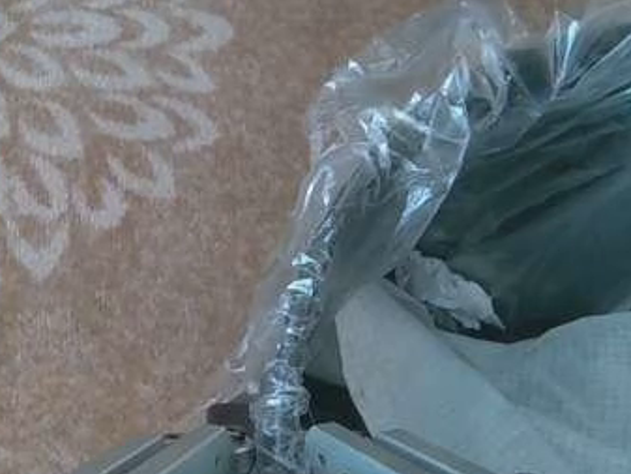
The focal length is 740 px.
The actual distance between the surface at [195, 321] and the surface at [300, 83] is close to 0.215 meters.
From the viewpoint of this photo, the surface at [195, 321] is 0.470 meters away.
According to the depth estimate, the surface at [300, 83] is 0.579 meters from the camera.
